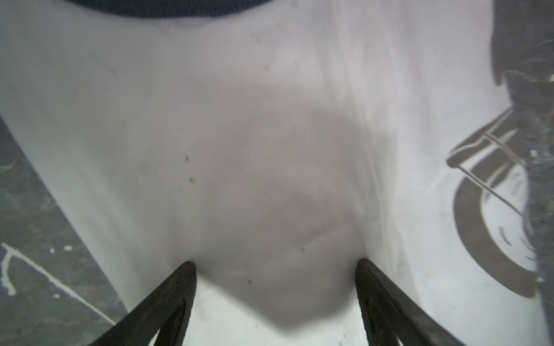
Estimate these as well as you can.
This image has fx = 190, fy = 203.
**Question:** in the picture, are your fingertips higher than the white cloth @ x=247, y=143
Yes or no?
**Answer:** No.

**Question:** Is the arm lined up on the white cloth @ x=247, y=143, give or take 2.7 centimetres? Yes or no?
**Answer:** No.

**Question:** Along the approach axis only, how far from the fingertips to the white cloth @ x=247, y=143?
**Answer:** 0.9 inches.

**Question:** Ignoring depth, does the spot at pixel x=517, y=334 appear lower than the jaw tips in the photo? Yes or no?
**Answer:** Yes.

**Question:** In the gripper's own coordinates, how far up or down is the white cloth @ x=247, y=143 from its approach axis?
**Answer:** Up by 2.2 inches.

